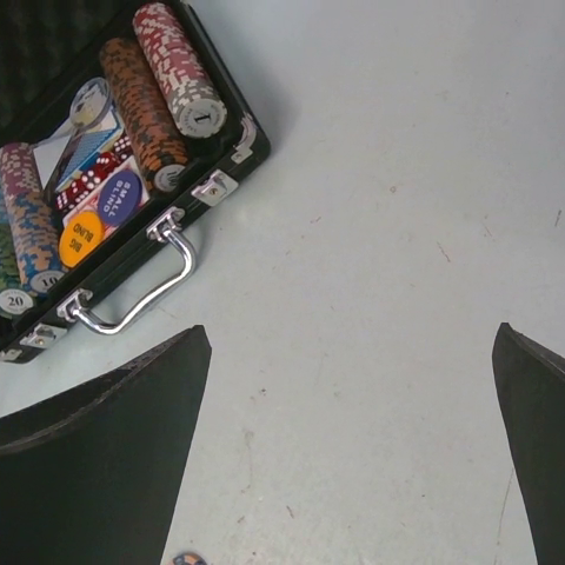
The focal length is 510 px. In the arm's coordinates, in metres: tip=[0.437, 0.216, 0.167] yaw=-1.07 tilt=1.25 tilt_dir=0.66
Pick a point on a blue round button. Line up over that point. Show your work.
Blue round button: pixel (119, 199)
Spot straight below the gripper: (472, 392)
Error right in the image ≈ -0.265 m
Error up in the image ≈ 0.162 m
Image right, in the arm's axes = (cos(yaw), sin(yaw)) = (cos(-1.07), sin(-1.07)) = (0.480, -0.877)
Image up, in the arm's axes = (-sin(yaw), cos(yaw)) = (0.877, 0.480)
Move = error right × image right + error up × image up = -0.265 × (0.480, -0.877) + 0.162 × (0.877, 0.480) = (0.015, 0.310) m
New position = tip + move = (0.437, 0.216) + (0.015, 0.310) = (0.452, 0.526) m
Length of the move = √(0.015² + 0.310²) = 0.310 m
Lined up before the move (within 0.02 m)? 0.310 ≥ 0.02, so no
